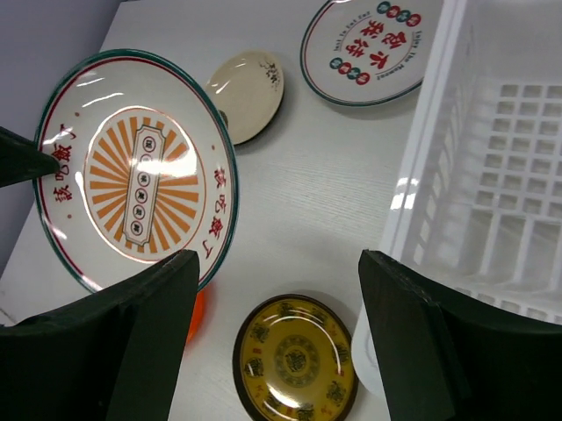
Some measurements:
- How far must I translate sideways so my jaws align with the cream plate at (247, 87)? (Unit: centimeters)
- left: 4.9 centimeters
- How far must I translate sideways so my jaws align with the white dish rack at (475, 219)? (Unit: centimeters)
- right: 17.2 centimeters
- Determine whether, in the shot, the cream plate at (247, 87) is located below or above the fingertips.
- above
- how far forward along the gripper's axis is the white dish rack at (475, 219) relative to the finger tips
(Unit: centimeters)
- 10.9 centimeters
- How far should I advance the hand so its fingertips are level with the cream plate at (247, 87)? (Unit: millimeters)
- 396 millimeters
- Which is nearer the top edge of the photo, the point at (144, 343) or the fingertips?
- the fingertips
